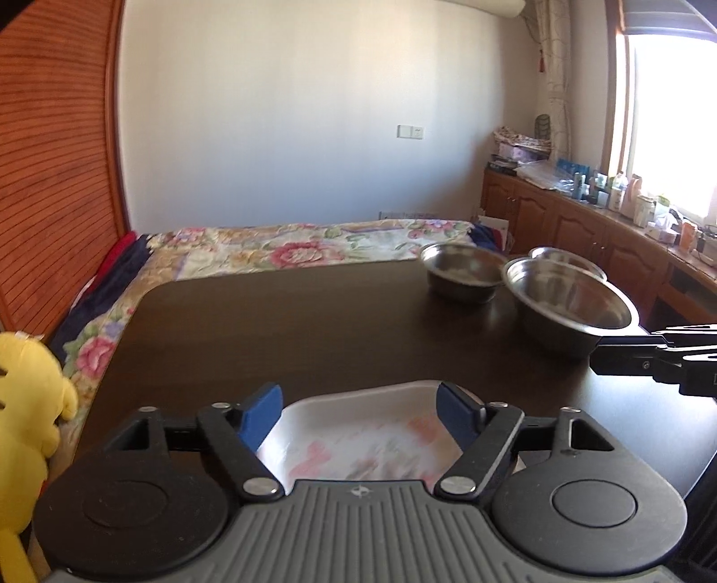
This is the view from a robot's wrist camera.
- sensor-to-cluttered wooden counter at (628, 215) distance: 1217 mm
- camera depth of the white square plate at (359, 435): 217 mm
- the dark table at (291, 323) vs the floral cover at (287, 247) closest: the dark table
- the surface at (504, 140) depth beyond the surface at (254, 282): 1435 mm
- depth to the surface at (425, 498): 55 mm
- which farther the surface at (291, 528) or the surface at (82, 337): the surface at (82, 337)
- sensor-to-surface at (455, 401) distance: 116 mm
- the surface at (457, 291) camera depth: 379 mm
